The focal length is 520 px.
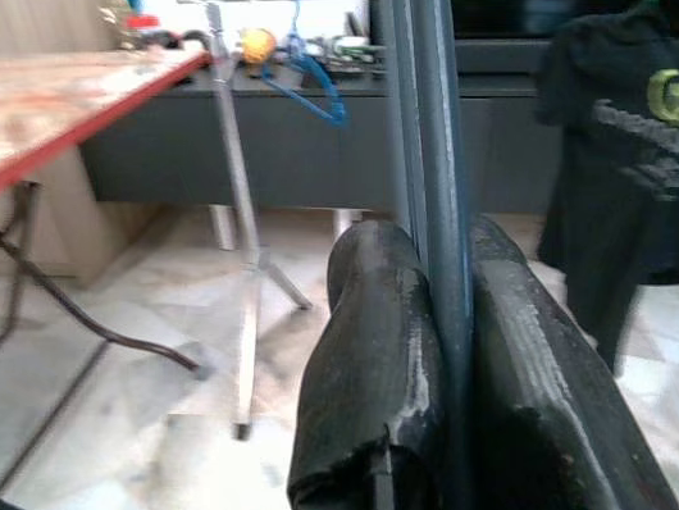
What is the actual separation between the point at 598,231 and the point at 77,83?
897mm

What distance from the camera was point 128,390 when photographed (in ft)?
3.947

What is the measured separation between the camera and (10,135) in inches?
23.77

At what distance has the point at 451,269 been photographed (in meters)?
0.070

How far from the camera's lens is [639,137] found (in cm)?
79.1

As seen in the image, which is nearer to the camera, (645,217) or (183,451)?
(645,217)

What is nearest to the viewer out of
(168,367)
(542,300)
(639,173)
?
(542,300)

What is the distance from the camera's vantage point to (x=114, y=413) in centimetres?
114.4

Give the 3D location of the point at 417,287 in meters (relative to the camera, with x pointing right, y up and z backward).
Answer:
(0.010, -0.004, -0.067)

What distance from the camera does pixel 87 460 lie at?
103.8cm

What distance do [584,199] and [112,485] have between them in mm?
1025

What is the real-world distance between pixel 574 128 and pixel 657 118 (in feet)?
0.457

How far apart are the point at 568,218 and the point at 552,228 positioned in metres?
0.081

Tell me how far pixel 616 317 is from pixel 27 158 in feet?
3.001

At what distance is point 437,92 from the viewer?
0.071m

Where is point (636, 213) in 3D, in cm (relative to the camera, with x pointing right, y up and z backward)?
(48.1, 6.7, -83.0)

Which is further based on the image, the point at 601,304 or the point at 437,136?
the point at 601,304

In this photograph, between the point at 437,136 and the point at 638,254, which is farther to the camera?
the point at 638,254

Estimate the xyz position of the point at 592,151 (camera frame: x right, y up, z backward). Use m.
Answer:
(0.426, 0.173, -0.864)

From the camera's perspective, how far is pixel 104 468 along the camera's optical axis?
3.352 ft

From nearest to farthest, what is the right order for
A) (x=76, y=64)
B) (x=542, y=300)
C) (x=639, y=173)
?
(x=542, y=300)
(x=639, y=173)
(x=76, y=64)

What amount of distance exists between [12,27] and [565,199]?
133.4 cm

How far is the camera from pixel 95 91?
0.775 metres
